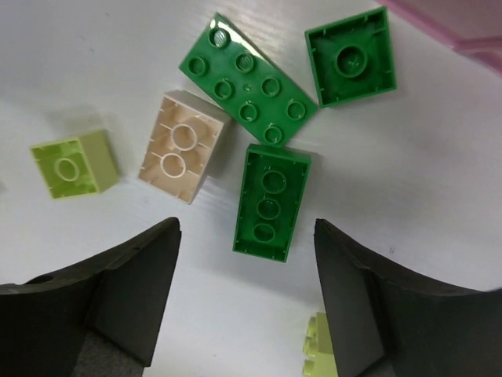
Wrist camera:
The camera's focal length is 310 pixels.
Query: If the curved green lego at x=223, y=63 were mistakenly moved to exactly where the yellow-green lego at x=75, y=165 is, would it shift to the left or right?
Result: left
Query: To carry something from the curved green lego at x=223, y=63 over to the yellow-green lego at x=75, y=165, which direction in the camera image does the arm travel, left or right?
Result: left
Query: A curtain is lowered over the photo from its top edge. Which of the curved green lego at x=223, y=63 or the yellow-green lego at x=75, y=165 gets covered first?
Result: the curved green lego
